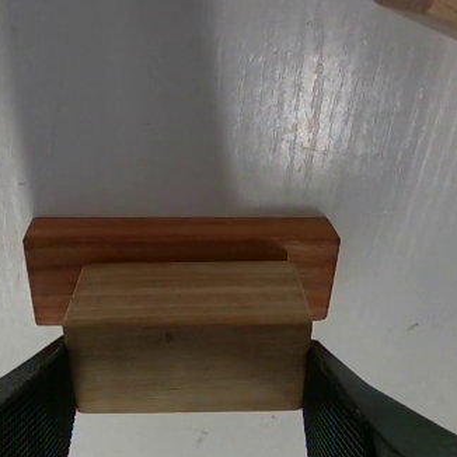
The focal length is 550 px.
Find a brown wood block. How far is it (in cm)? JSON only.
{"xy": [209, 335], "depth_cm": 13.0}
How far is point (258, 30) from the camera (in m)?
0.14
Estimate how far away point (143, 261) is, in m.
0.16
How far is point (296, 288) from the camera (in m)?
0.14
